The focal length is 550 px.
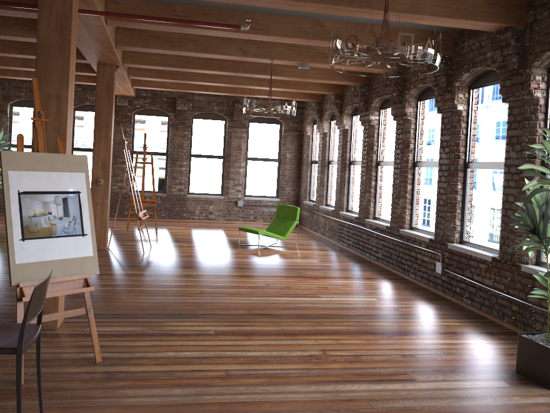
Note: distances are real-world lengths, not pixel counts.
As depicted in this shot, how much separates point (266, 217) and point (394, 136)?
599 cm

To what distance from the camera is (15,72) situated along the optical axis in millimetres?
11419

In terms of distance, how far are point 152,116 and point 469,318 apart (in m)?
10.1

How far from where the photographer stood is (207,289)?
6.86 m

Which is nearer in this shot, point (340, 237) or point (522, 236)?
point (522, 236)

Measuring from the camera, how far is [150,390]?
3.80m

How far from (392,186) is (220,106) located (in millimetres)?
6332

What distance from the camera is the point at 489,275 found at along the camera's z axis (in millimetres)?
6281

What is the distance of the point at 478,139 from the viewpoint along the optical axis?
6.89m

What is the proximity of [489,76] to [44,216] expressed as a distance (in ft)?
17.2

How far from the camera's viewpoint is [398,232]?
8657 millimetres

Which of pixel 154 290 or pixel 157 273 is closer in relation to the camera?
pixel 154 290

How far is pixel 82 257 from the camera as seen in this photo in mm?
4242

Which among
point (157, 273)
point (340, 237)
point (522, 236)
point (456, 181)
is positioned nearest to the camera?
point (522, 236)

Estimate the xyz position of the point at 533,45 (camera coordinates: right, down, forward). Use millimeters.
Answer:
(2612, -1621, 5559)

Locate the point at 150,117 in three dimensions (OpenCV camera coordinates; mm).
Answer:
(-3206, -2274, 14079)

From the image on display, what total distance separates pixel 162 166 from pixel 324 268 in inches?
271

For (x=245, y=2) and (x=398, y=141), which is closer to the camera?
(x=245, y=2)

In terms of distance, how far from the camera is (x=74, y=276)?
4136 millimetres

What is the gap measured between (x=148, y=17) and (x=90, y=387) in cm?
370

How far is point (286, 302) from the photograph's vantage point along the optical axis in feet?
21.1

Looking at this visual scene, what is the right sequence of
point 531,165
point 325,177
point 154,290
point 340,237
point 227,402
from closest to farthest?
point 227,402 < point 531,165 < point 154,290 < point 340,237 < point 325,177

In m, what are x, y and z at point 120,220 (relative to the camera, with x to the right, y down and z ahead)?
(-3.83, 0.34, 13.67)
